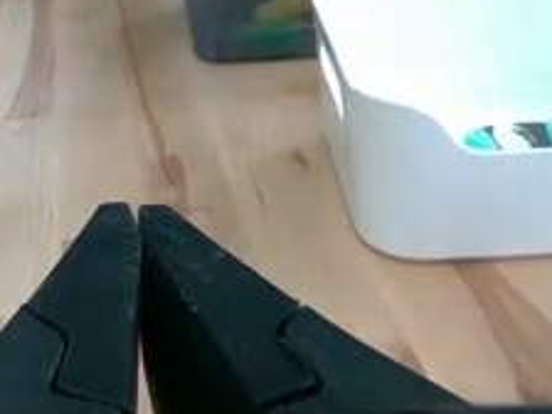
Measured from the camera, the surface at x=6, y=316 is 33.8 cm away.
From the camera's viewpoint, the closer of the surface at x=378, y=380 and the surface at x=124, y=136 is the surface at x=378, y=380.
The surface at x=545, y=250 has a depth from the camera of 37.3 cm.
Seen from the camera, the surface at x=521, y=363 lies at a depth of 32.8 cm.
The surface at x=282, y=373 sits 6.8 cm from the camera.
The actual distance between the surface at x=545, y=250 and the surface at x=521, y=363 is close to 6.4 cm.
